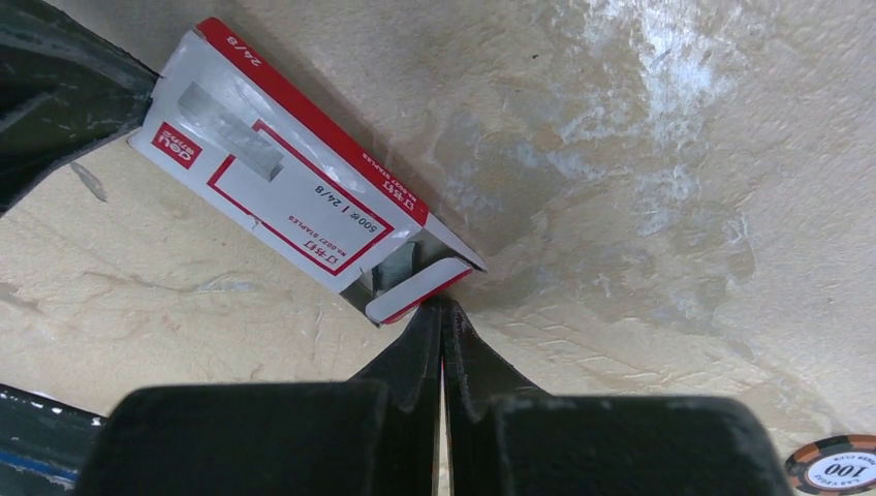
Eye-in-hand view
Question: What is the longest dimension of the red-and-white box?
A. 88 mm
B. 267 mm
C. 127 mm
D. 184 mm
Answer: A. 88 mm

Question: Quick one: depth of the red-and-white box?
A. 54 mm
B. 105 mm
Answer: B. 105 mm

